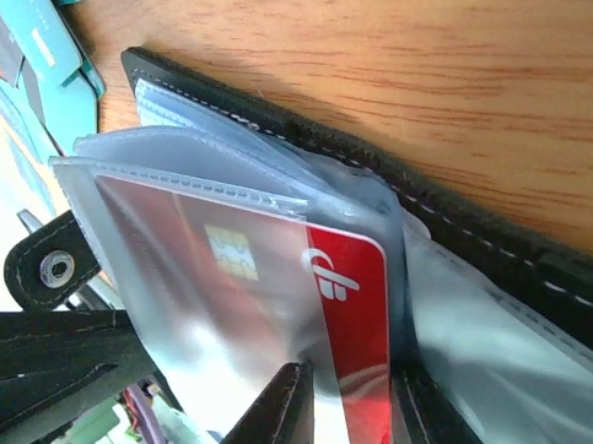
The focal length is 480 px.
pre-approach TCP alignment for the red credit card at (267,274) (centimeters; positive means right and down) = [-1.4, -2.9]
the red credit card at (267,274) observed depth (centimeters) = 8.0
